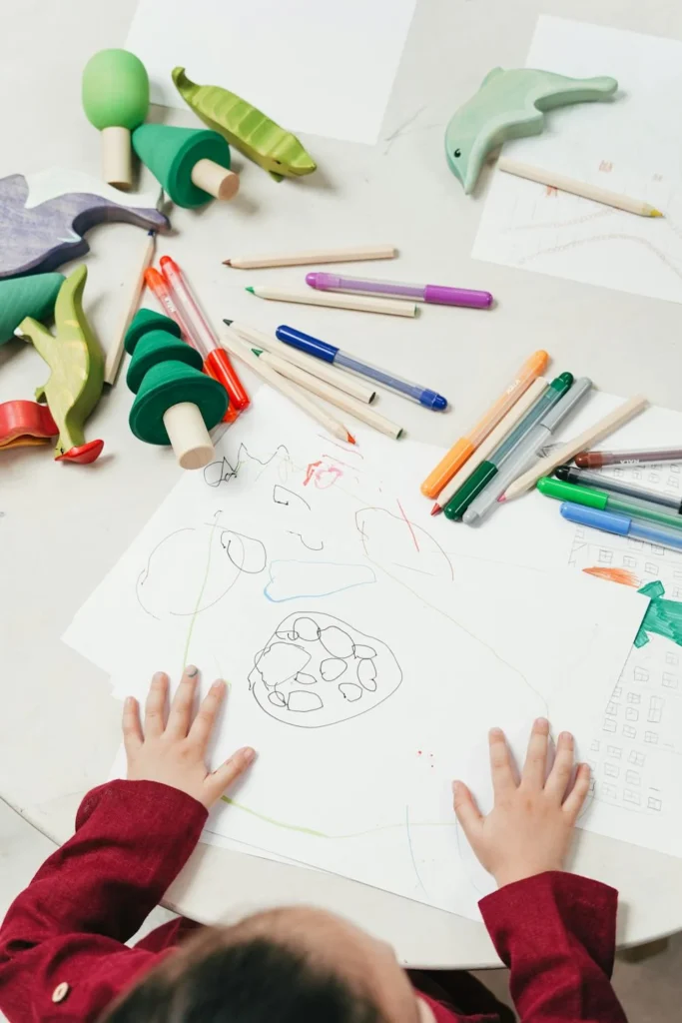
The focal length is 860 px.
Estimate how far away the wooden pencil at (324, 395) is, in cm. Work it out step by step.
Edge pixels: (259, 354), (401, 434)
Physical size across the view ≈ 13.6 cm
Size in the image = √((401 - 259)² + (434 - 354)²) = 163 px
Depth = focal length × physical size / size in the image = 860 × 13.6 / 163 = 71.8 cm
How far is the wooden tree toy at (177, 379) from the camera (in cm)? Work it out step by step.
Edge pixels: (175, 322), (180, 465)
Physical size across the view ≈ 11.2 cm
Size in the image = √((180 - 175)² + (465 - 322)²) = 143 px
Depth = focal length × physical size / size in the image = 860 × 11.2 / 143 = 67.4 cm
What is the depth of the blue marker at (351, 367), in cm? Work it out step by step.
Edge pixels: (275, 330), (448, 407)
Physical size across the view ≈ 16.0 cm
Size in the image = √((448 - 275)² + (407 - 330)²) = 189 px
Depth = focal length × physical size / size in the image = 860 × 16.0 / 189 = 72.8 cm
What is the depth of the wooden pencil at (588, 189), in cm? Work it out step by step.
Edge pixels: (496, 163), (662, 215)
Physical size across the view ≈ 15.8 cm
Size in the image = √((662 - 496)² + (215 - 163)²) = 174 px
Depth = focal length × physical size / size in the image = 860 × 15.8 / 174 = 78.1 cm
